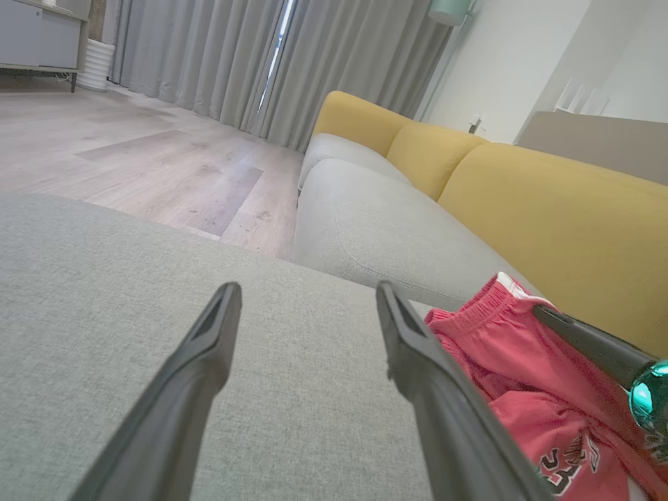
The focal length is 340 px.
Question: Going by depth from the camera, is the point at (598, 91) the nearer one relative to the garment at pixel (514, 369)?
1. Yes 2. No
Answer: 2

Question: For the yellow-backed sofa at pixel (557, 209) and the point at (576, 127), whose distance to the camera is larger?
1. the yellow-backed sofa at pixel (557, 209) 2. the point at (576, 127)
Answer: 2

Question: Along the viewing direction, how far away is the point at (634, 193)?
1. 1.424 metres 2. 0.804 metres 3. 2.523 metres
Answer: 2

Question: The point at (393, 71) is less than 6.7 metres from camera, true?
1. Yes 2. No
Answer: 1

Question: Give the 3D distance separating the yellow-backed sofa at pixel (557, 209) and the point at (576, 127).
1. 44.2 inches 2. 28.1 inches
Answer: 2

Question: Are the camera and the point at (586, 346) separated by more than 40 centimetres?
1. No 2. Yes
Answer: 1

